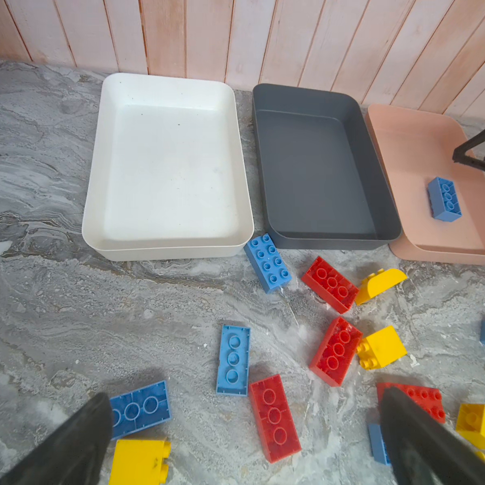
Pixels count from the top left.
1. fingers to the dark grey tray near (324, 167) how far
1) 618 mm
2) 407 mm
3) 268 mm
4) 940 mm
2
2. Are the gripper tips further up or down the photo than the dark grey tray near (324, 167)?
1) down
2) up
1
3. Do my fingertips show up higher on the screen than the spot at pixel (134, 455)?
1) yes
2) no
1
